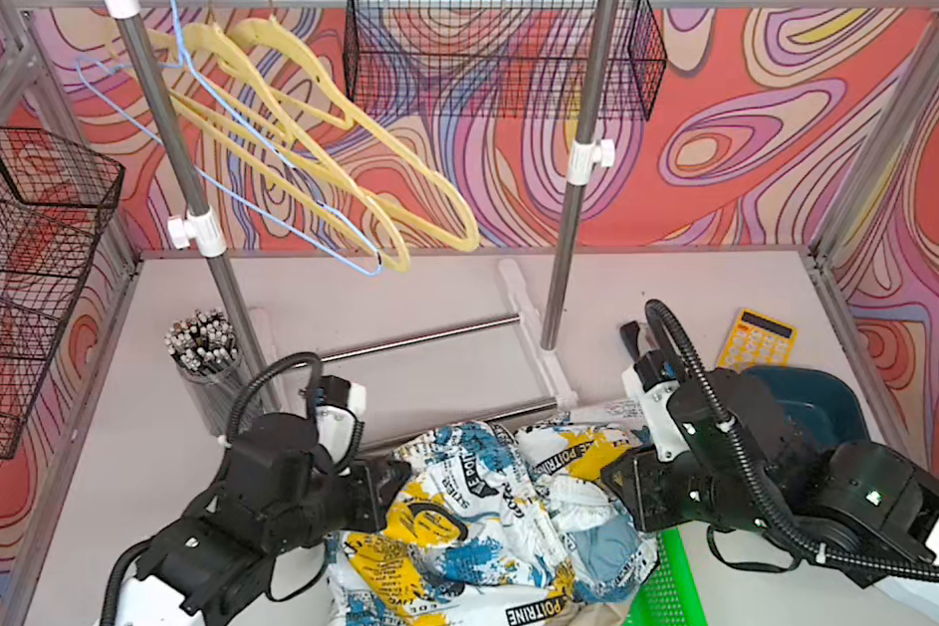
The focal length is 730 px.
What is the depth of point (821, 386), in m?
0.98
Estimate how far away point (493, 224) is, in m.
1.23
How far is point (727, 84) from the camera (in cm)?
103.7
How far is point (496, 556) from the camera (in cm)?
76.3
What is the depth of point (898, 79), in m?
1.03
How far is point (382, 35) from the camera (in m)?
0.99
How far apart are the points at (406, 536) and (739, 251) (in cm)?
84.1
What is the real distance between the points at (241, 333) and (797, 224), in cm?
94.1
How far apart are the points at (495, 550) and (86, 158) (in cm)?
64.4
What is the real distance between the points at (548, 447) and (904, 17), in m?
0.73
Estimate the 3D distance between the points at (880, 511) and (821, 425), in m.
0.60
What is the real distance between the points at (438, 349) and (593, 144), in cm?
42.0
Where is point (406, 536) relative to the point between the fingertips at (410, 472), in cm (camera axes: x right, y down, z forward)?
-0.2, 5.8, -3.4
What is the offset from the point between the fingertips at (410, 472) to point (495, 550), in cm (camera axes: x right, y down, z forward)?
8.8, 7.8, -1.5
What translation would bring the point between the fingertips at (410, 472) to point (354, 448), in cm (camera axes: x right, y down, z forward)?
-4.3, -4.6, -12.2
